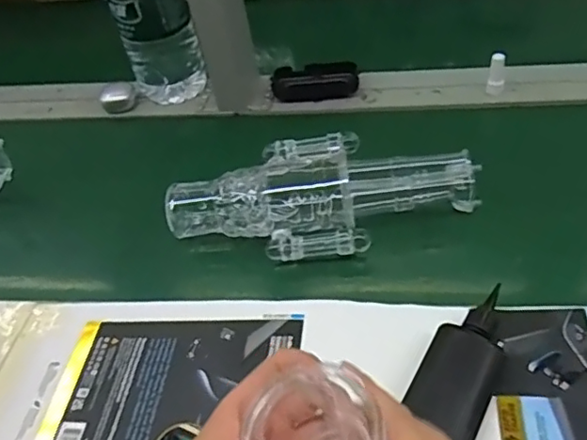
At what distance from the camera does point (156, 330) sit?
517mm

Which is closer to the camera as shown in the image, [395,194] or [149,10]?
[395,194]

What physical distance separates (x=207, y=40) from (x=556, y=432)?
20.83 inches

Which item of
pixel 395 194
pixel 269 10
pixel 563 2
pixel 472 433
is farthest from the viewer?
pixel 269 10

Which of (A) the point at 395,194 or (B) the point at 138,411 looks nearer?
(B) the point at 138,411

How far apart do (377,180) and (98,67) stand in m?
1.032

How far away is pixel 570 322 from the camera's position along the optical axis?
459mm

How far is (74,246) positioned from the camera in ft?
2.617

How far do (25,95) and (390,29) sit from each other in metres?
0.582

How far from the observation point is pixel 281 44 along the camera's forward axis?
104.1 centimetres

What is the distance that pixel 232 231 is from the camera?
1.893ft

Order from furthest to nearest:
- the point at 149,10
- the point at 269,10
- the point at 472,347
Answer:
the point at 269,10
the point at 149,10
the point at 472,347

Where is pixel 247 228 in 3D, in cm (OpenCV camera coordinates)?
(-4.4, 0.9, 56.9)

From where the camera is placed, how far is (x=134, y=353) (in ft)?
1.652

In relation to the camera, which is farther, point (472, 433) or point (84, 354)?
point (84, 354)

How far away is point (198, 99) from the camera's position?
0.776 m

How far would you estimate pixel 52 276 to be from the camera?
0.804 meters

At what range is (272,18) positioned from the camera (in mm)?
1007

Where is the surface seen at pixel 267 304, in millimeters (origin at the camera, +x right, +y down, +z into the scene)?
(-22, 73, 511)

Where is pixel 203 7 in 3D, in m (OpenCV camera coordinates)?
(-0.097, -0.232, 0.642)

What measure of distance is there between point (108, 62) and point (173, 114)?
2.294ft

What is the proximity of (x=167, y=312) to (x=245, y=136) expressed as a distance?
332mm

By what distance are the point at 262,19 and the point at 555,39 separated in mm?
488
